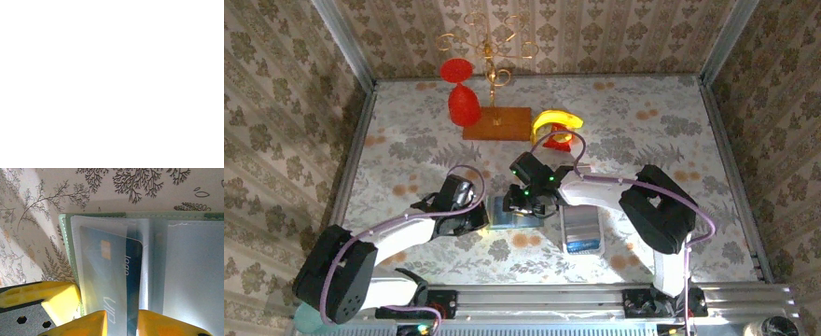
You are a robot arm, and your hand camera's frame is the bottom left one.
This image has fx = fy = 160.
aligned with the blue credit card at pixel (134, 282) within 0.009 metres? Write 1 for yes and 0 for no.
0
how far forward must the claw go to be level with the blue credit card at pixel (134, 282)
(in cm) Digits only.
1.0
